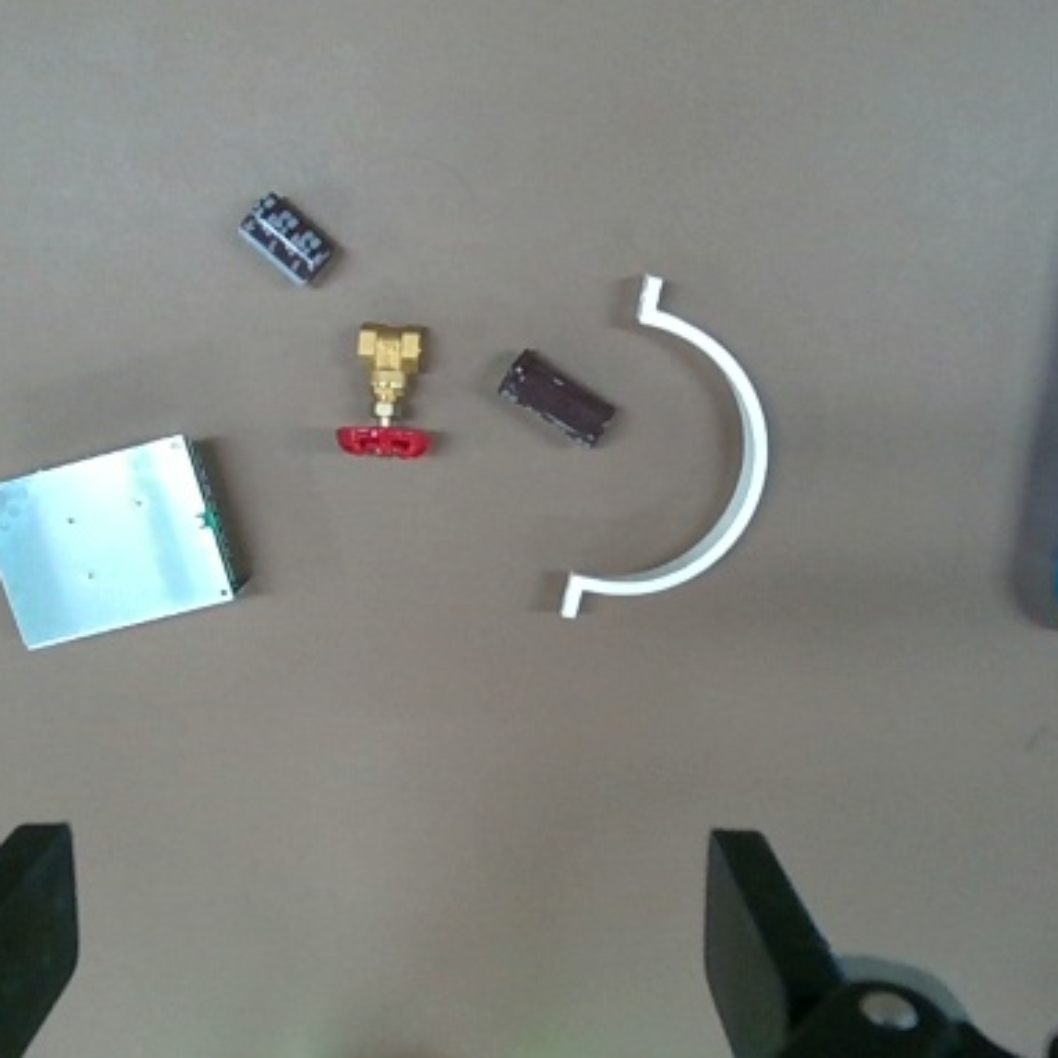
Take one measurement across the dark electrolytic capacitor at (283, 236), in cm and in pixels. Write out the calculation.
Physical span ≈ 4.9 cm
Opposite edges: (253, 209), (321, 270)
Span in the image = sqrt((321 - 253)^2 + (270 - 209)^2) = 91 px
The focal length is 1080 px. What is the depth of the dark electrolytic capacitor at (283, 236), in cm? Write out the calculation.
Distance from the camera = focal length * physical span / span in the image = 1080 * 4.9 / 91 = 58.2 cm
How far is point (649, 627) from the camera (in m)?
0.642
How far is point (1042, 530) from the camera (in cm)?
62.1
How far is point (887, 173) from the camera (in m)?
0.587
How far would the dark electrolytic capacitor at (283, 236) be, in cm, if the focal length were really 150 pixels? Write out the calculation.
Distance from the camera = focal length * physical span / span in the image = 150 * 4.9 / 91 = 8.1 cm
